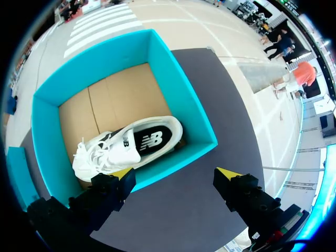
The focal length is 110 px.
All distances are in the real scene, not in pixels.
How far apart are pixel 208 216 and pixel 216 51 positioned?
206.8 cm

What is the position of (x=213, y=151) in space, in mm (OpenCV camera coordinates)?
(122, 70, 331)

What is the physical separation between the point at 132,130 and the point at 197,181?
0.25 metres

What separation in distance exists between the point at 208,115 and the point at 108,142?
29.1 cm

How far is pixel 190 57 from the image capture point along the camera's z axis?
362 millimetres

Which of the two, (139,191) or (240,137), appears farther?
(240,137)

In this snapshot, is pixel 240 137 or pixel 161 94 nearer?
pixel 161 94

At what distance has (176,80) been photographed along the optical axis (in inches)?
7.95

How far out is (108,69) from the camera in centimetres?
24.0

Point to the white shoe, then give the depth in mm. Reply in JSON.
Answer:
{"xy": [131, 147], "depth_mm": 166}

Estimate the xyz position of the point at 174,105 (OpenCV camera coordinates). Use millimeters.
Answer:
(-3, -59, 269)

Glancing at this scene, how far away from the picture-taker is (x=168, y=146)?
0.645 ft

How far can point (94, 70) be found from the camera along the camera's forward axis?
211 millimetres

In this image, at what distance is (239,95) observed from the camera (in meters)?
0.40

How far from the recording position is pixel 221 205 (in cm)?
31.7

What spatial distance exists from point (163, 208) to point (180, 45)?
5.714 feet

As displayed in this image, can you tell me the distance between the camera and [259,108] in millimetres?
1518

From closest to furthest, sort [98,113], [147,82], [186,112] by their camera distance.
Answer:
1. [186,112]
2. [98,113]
3. [147,82]
